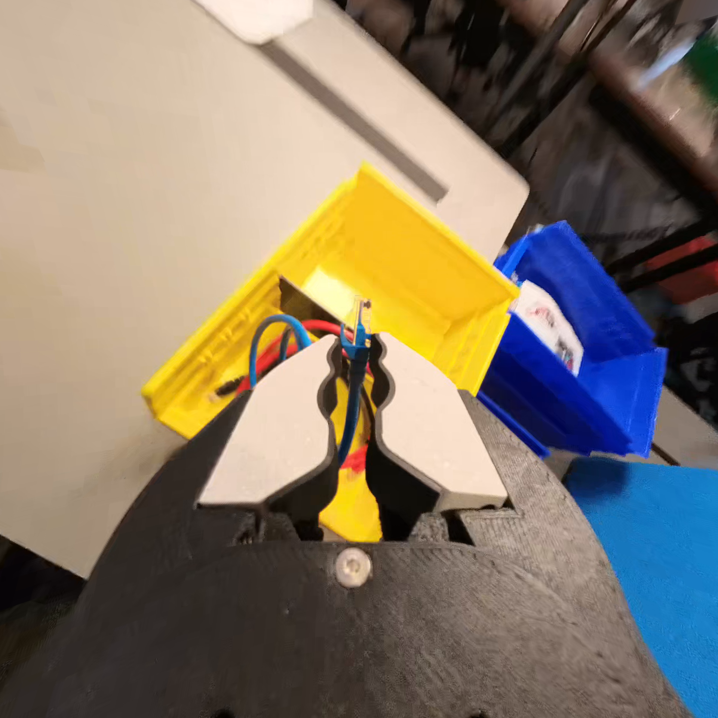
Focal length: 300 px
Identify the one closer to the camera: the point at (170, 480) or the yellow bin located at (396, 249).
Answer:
The point at (170, 480)
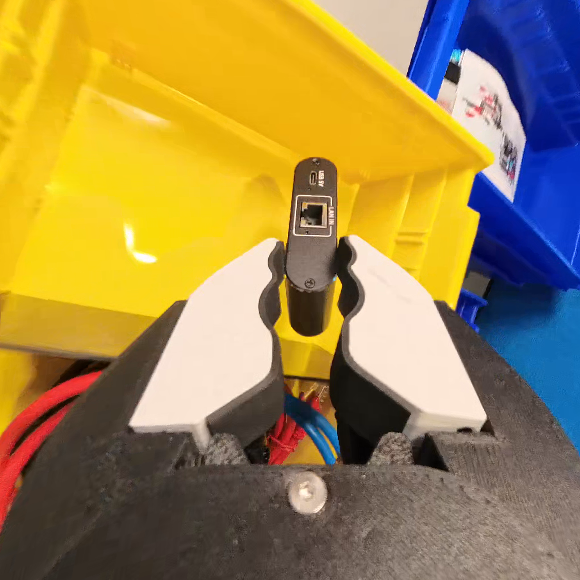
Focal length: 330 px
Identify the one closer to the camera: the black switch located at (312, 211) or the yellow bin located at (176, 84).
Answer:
The black switch
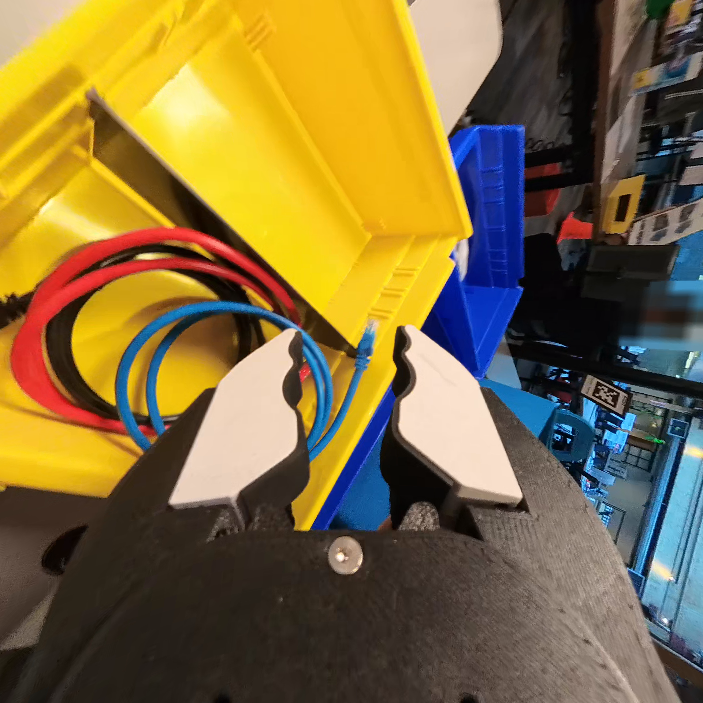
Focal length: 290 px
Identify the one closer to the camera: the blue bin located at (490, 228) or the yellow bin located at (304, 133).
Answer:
The yellow bin
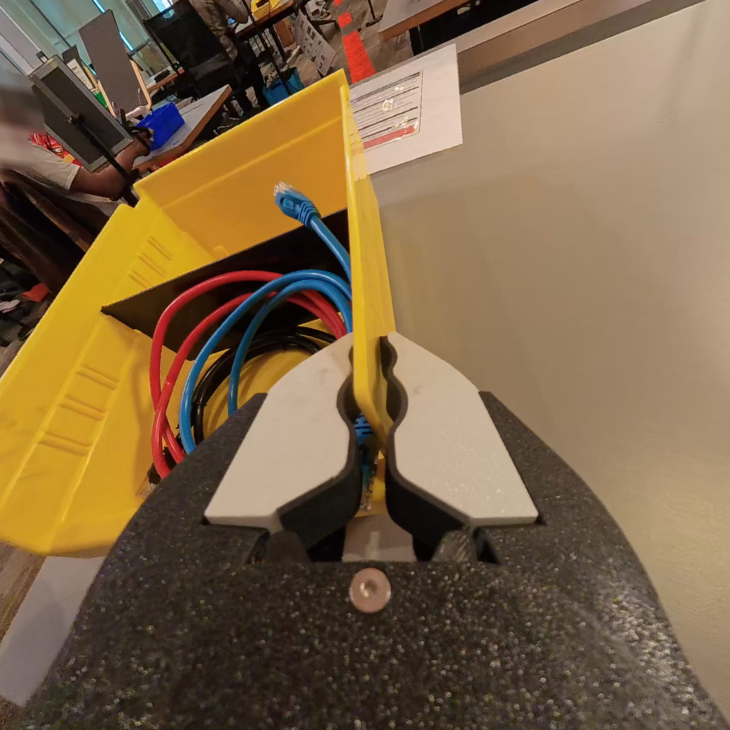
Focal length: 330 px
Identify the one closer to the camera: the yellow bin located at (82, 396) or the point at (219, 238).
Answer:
The yellow bin located at (82, 396)
